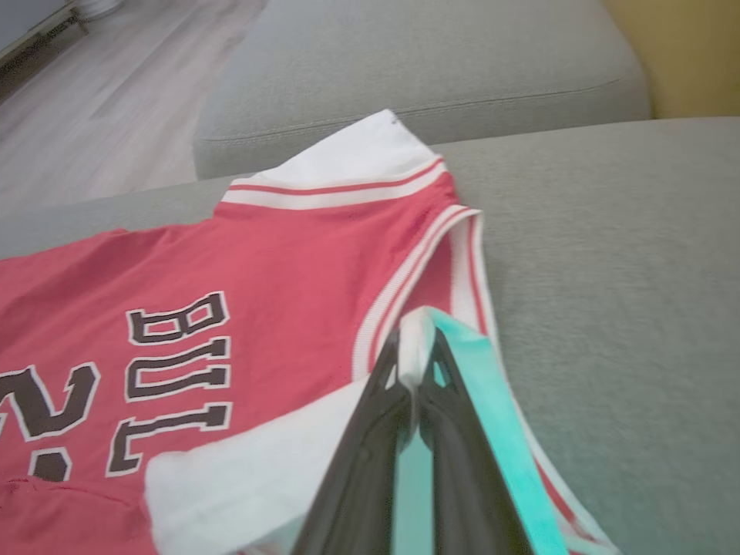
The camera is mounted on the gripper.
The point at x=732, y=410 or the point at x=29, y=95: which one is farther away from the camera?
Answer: point at x=29, y=95
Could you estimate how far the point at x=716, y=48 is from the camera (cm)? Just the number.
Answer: 32.8
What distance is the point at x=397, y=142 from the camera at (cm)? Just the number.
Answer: 26.6
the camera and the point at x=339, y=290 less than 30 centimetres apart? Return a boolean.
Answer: True
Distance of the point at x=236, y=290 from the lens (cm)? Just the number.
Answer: 21.9
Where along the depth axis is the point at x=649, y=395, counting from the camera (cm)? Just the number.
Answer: 14.2
